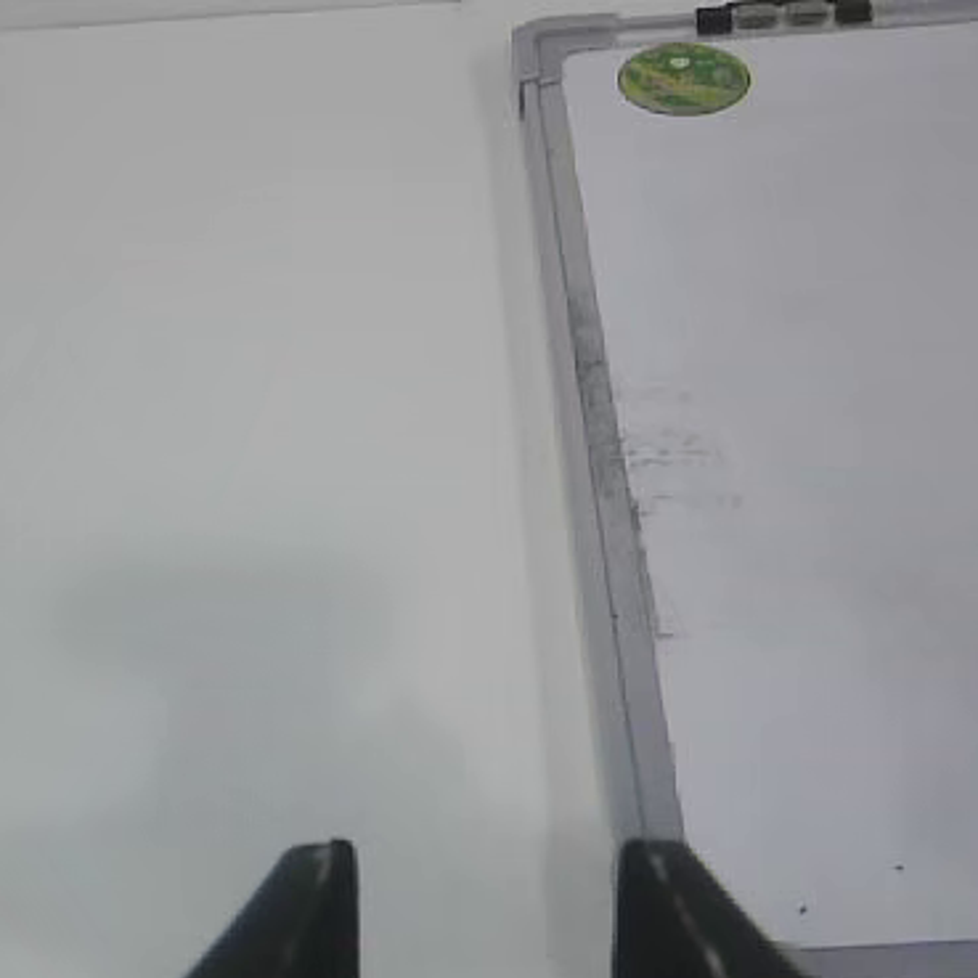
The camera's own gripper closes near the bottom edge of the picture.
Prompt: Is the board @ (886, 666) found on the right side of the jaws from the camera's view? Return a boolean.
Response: true

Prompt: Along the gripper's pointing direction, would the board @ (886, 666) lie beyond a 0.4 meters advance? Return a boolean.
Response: false

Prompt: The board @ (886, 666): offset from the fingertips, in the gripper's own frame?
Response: right: 0.117 meters, then down: 0.080 meters, then forward: 0.239 meters

